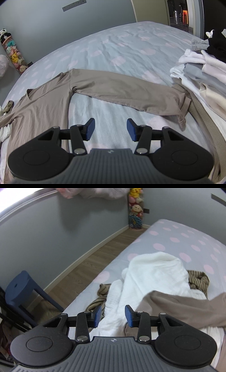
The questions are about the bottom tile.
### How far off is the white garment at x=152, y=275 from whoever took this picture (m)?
About 0.259 metres.

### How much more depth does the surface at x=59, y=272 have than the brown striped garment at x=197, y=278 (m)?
About 0.715 metres.

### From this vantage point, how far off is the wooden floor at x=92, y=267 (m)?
About 1.116 metres.

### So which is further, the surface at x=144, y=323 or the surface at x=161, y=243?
The surface at x=161, y=243.

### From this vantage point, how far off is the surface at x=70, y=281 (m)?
About 1.021 metres.

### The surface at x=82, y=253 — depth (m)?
About 1.155 metres.

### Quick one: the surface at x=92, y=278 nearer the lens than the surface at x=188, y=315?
No.

